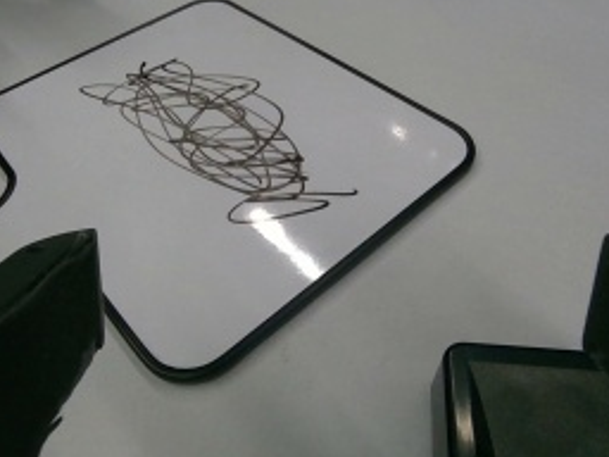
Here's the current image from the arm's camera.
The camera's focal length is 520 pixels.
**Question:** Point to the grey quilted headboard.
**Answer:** not in frame

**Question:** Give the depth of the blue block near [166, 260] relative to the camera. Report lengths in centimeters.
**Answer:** can't see any blue block

**Question:** How far back from the lens is the point at [443, 232], in centimeters?
**Answer:** 19.9 centimetres

**Question:** Report the depth value at the scribbled whiteboard paddle near [203, 151]. Report lengths in centimeters.
**Answer:** 23.0 centimetres

